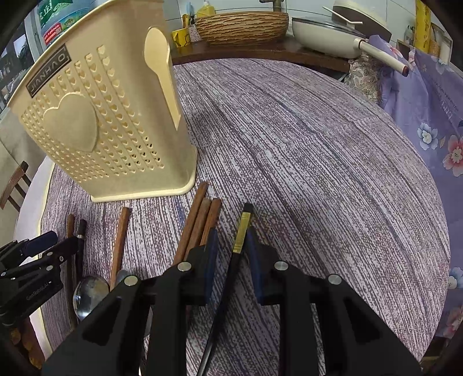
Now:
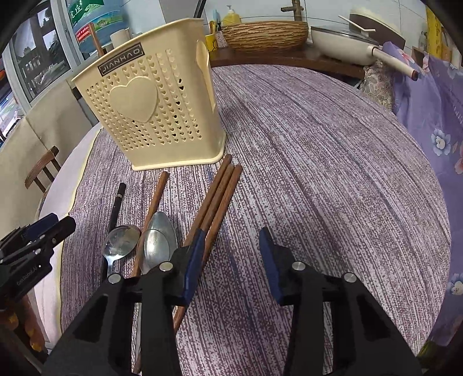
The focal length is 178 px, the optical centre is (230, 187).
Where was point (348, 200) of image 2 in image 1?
[353, 236]
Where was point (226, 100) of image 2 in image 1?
[197, 103]
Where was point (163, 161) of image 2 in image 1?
[123, 193]
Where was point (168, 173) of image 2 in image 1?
[129, 208]
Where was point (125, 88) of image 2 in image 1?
[57, 111]
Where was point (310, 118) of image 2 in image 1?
[300, 124]
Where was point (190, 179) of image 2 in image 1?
[156, 218]
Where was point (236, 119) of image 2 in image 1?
[209, 129]
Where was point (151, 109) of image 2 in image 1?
[93, 135]
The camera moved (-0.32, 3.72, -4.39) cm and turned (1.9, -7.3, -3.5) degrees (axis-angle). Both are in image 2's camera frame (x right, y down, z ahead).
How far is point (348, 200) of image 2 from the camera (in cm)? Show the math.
Match in image 1: (353, 236)
Lens distortion: too large to triangulate
Estimated depth ≈ 14.5 cm
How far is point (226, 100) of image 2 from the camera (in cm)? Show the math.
Match in image 1: (197, 103)
Lens distortion: too large to triangulate
Estimated depth ≈ 29.6 cm
